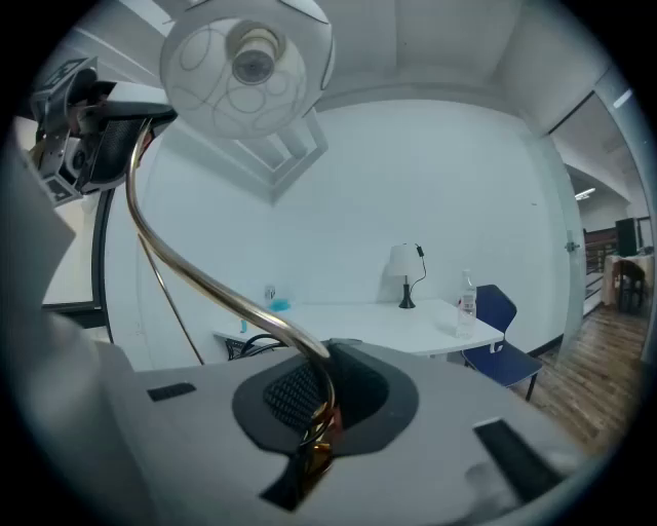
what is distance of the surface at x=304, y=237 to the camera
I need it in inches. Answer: Approximately 45.1 in
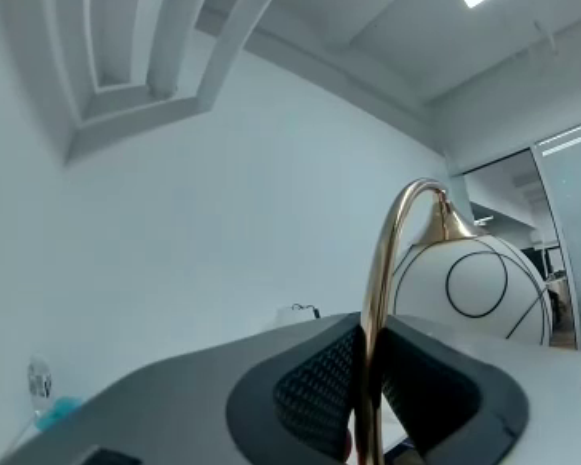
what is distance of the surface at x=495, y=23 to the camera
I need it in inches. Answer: Approximately 47.9 in
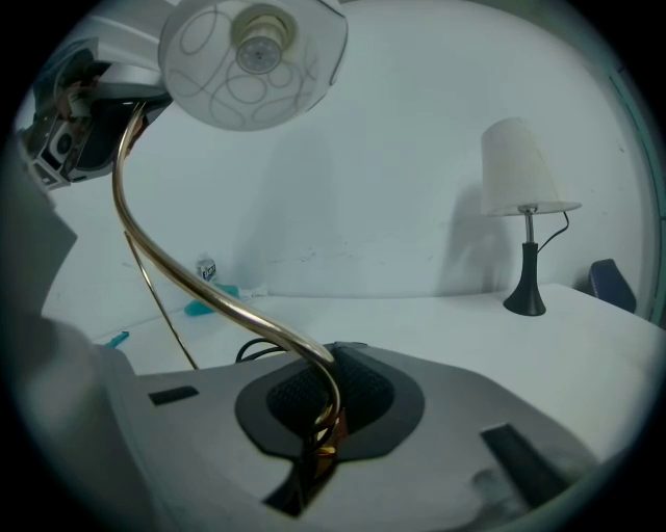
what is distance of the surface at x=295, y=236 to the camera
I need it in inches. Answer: Approximately 18.9 in
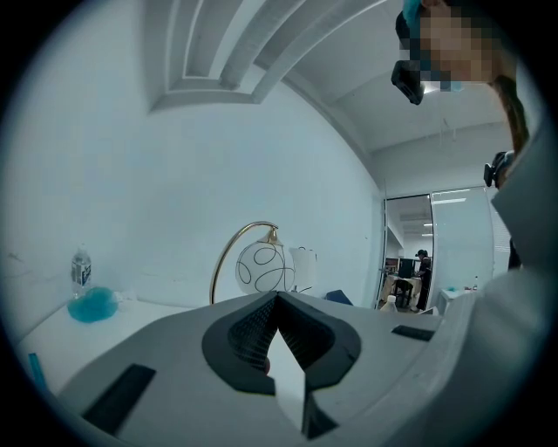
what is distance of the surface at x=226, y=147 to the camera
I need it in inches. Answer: Approximately 23.3 in
